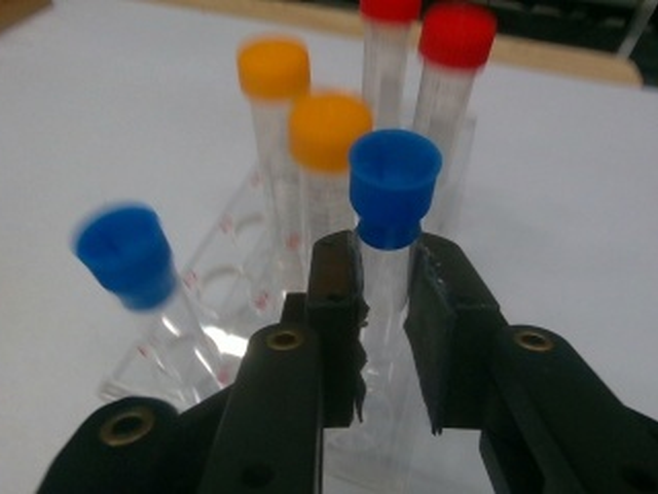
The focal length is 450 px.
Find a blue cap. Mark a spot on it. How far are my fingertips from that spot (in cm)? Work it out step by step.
Where the fingertips would meet: at (373, 281), depth ≈ 11.2 cm
Blue cap: at (395, 159), depth ≈ 7.0 cm
Ahead = object depth − fingertip depth = 7.0 − 11.2 = -4.2 cm
Right of the fingertips ≈ 0.0 cm
Down from the fingertips ≈ -2.2 cm
Straight-line distance = √(ahead² + right² + down²) = √((-4.2)² + 0.0² + (-2.2)²) = 4.7 cm
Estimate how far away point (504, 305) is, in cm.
21.9
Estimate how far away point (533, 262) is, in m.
0.237
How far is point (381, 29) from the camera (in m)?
0.152
